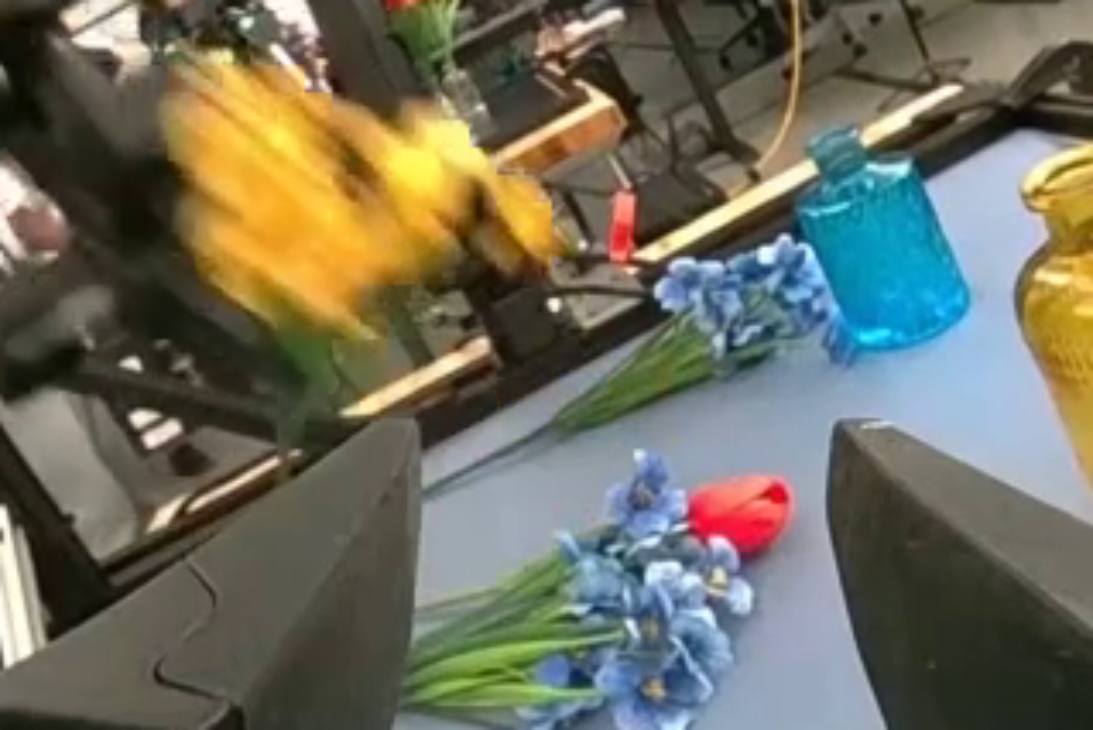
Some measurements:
- In a 1x2 grid whose cells are indexed by increasing x, which cell contains the red tulip-like bud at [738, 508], column 0 or column 1? Return JSON.
- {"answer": "column 1"}
- With x growing to the right, is centre_x minus the red tulip-like bud's x less than zero? Return JSON.
- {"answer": "yes"}
- Would turning the camera right swing it toward or away from the blue vase? Return JSON.
- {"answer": "toward"}
